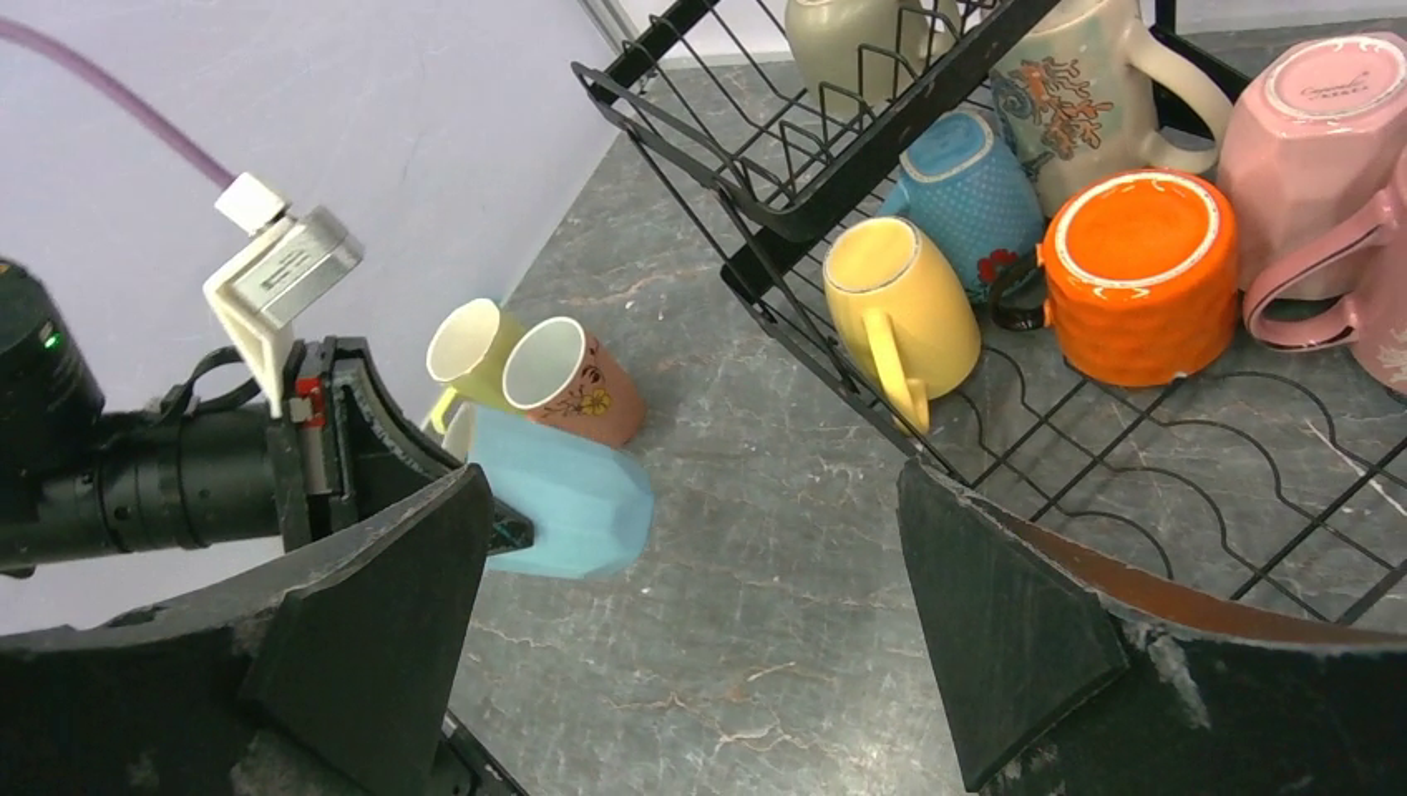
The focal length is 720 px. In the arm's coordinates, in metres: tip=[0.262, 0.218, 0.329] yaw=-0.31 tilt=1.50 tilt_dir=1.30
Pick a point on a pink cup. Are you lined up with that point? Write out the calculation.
Pink cup: at (1364, 322)
Where the gripper would land if lowered straight down: (993, 726)
Error right in the image ≈ 0.209 m
Error up in the image ≈ 0.146 m
Image right, in the arm's axes = (cos(yaw), sin(yaw)) = (cos(-0.31), sin(-0.31)) = (0.952, -0.305)
Image up, in the arm's axes = (-sin(yaw), cos(yaw)) = (0.305, 0.952)
Move = error right × image right + error up × image up = 0.209 × (0.952, -0.305) + 0.146 × (0.305, 0.952) = (0.243, 0.075) m
Target = tip + move = (0.262, 0.218) + (0.243, 0.075) = (0.505, 0.293) m
Distance to move = √(0.243² + 0.075²) = 0.254 m
Lined up (within 0.02 m)? 0.254 ≥ 0.02, so no
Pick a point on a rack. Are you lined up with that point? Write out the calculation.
Rack: at (1223, 476)
Where the gripper would land if lowered straight down: (993, 726)
Error right in the image ≈ 0.142 m
Error up in the image ≈ 0.107 m
Image right, in the arm's axes = (cos(yaw), sin(yaw)) = (cos(-0.31), sin(-0.31)) = (0.952, -0.305)
Image up, in the arm's axes = (-sin(yaw), cos(yaw)) = (0.305, 0.952)
Move = error right × image right + error up × image up = 0.142 × (0.952, -0.305) + 0.107 × (0.305, 0.952) = (0.168, 0.059) m
Target = tip + move = (0.262, 0.218) + (0.168, 0.059) = (0.430, 0.277) m
Distance to move = √(0.168² + 0.059²) = 0.178 m
Lined up (within 0.02 m)? 0.178 ≥ 0.02, so no
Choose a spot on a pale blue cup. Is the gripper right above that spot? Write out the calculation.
Pale blue cup: at (964, 194)
Where the gripper would land if lowered straight down: (993, 726)
Error right in the image ≈ 0.064 m, after correcting for the viewing angle (in raw pixels, the point is left of the landing spot)
Error up in the image ≈ 0.258 m
Image right, in the arm's axes = (cos(yaw), sin(yaw)) = (cos(-0.31), sin(-0.31)) = (0.952, -0.305)
Image up, in the arm's axes = (-sin(yaw), cos(yaw)) = (0.305, 0.952)
Move = error right × image right + error up × image up = 0.064 × (0.952, -0.305) + 0.258 × (0.305, 0.952) = (0.140, 0.226) m
Target = tip + move = (0.262, 0.218) + (0.140, 0.226) = (0.402, 0.444) m
Distance to move = √(0.140² + 0.226²) = 0.266 m
Lined up (within 0.02 m)? 0.266 ≥ 0.02, so no
